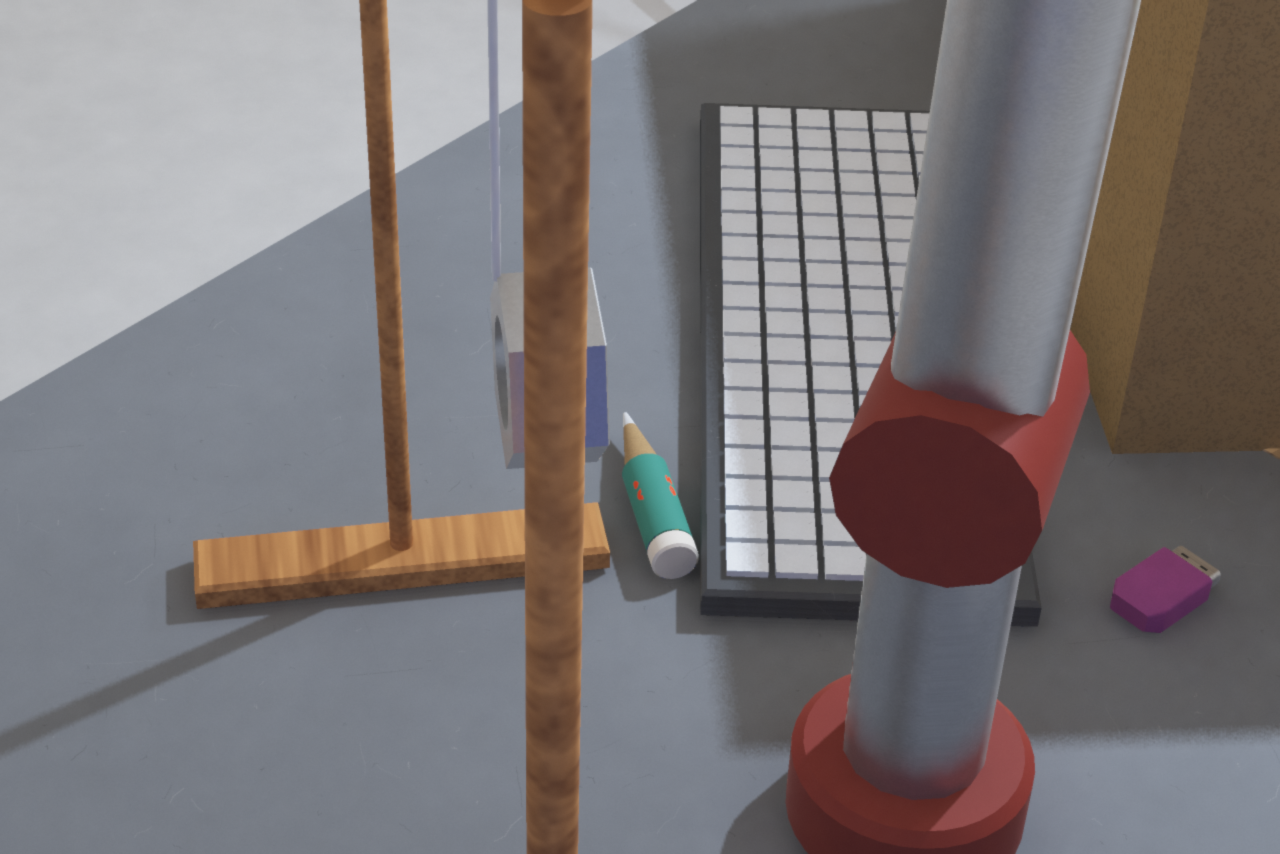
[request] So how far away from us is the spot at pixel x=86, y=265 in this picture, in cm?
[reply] Close to 205.5 cm.
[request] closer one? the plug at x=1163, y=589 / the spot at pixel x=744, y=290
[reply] The plug at x=1163, y=589 is closer.
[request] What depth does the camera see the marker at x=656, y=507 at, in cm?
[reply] It's roughly 88.6 cm from the lens.
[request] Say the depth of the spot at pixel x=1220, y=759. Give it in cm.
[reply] The camera is 81.6 cm from the spot at pixel x=1220, y=759.
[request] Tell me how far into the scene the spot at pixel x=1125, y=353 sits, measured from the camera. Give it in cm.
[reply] Looks like 92.6 cm.
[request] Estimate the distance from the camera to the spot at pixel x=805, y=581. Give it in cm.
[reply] Depth: 86.2 cm.
